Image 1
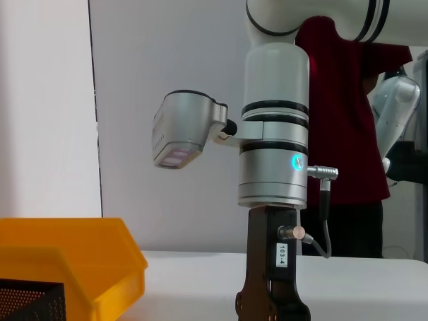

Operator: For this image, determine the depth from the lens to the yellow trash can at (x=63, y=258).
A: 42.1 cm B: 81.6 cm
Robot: A
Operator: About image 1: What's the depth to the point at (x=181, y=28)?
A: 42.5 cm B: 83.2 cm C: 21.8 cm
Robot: B
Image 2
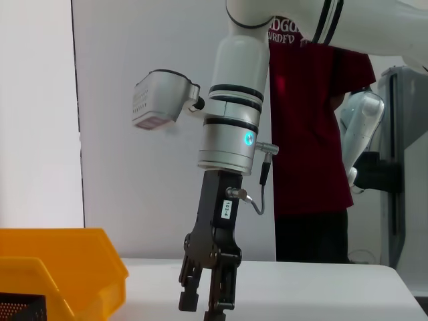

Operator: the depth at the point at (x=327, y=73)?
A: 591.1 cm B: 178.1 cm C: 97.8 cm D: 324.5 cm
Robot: C
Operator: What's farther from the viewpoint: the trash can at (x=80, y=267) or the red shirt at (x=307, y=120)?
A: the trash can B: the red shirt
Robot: B
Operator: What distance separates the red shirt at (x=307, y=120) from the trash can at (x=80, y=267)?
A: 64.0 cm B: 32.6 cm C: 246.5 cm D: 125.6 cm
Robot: A
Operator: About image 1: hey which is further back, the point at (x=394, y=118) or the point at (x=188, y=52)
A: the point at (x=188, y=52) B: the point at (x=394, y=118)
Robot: B
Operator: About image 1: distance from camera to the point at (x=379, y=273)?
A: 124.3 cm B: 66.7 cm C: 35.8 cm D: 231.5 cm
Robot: B
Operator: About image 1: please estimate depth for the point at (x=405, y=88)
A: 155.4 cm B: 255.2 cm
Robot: A
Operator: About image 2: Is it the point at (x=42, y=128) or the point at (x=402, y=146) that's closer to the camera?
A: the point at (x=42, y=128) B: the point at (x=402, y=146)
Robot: A
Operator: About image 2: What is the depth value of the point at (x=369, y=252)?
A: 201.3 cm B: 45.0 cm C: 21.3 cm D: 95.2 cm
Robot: A
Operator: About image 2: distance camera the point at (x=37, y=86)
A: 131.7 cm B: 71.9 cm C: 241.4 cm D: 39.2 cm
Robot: B
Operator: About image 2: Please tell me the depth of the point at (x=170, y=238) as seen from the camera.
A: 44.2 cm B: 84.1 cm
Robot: B
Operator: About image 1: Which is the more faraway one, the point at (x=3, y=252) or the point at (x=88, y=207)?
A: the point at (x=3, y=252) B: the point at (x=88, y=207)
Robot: B
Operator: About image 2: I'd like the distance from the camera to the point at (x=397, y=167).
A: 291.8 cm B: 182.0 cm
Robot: B
